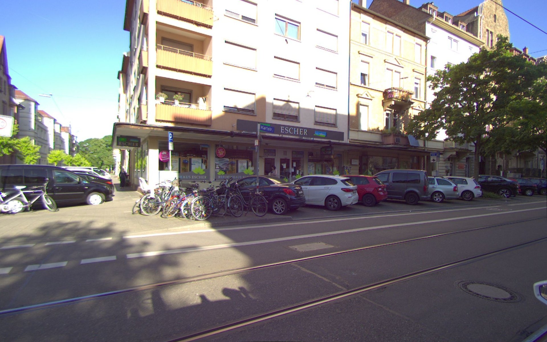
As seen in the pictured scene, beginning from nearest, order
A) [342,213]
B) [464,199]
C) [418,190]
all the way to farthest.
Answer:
[342,213], [418,190], [464,199]

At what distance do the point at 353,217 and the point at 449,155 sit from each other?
92.9 ft

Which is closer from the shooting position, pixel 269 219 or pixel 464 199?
pixel 269 219

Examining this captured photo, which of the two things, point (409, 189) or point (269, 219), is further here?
point (409, 189)

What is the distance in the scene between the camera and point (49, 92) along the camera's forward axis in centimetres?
2880

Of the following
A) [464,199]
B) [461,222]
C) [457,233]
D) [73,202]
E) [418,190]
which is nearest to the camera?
[457,233]

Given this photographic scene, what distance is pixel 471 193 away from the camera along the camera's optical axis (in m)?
18.0

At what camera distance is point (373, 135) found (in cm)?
2471

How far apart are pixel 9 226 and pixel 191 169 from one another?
925cm

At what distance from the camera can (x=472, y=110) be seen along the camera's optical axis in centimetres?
1793

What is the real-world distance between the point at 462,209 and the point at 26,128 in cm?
6668

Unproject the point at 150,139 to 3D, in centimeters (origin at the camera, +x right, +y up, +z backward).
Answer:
(-676, 176, -1517)

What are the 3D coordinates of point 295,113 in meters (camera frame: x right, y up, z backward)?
(1.47, 4.20, -20.55)

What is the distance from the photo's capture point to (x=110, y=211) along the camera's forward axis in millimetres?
9859

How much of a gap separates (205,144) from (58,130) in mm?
85204

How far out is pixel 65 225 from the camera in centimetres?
744

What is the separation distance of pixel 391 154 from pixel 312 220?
1976cm

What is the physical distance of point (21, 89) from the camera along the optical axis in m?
51.7

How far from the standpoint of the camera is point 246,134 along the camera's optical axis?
53.1 ft

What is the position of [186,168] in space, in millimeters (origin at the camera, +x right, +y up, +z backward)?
(-5256, 266, -16487)

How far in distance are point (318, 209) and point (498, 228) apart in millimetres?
5676

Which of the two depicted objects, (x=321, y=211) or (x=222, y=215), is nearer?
(x=222, y=215)

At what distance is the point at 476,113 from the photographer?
60.3ft
